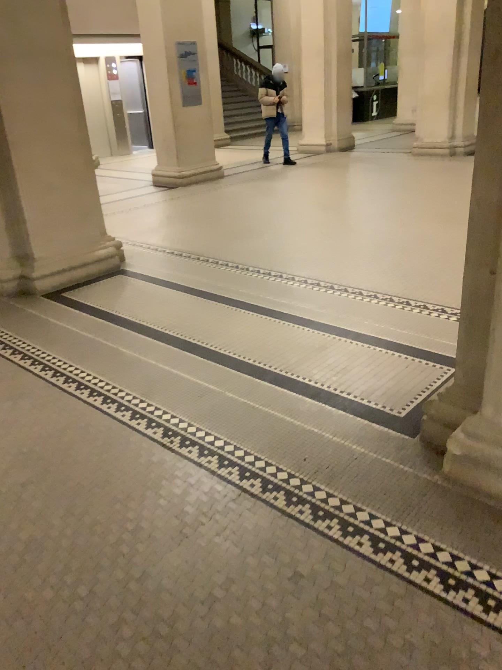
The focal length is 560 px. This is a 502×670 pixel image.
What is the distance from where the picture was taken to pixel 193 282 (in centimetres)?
451

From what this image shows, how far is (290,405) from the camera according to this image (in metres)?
2.77

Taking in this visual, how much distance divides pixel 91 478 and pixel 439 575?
138cm

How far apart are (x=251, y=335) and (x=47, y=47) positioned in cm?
273

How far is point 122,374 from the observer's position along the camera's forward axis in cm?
317

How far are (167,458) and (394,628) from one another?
1.17 m

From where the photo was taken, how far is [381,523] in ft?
6.54

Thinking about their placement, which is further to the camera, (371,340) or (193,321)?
(193,321)

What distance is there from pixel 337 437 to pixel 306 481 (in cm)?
33

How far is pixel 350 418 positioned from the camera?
2.62m

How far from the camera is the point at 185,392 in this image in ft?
9.66

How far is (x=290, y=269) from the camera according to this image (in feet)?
15.2

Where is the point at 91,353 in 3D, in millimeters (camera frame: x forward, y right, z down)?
(3439, -974, 158)

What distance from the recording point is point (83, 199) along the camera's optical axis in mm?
4750

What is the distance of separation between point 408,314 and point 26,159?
10.1ft

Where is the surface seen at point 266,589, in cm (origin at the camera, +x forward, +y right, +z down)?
(177, 5, 83)

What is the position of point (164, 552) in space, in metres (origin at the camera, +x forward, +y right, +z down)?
(1.94, -0.30, 0.78)

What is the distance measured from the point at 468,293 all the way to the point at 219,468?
1.22 metres

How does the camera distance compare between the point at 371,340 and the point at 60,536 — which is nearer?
the point at 60,536

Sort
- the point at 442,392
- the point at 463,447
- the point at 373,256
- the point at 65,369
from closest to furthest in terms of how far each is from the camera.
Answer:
the point at 463,447 < the point at 442,392 < the point at 65,369 < the point at 373,256

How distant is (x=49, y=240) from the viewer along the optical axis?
4641mm

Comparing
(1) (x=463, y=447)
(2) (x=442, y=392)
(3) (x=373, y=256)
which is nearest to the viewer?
(1) (x=463, y=447)

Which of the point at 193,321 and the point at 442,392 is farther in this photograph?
the point at 193,321
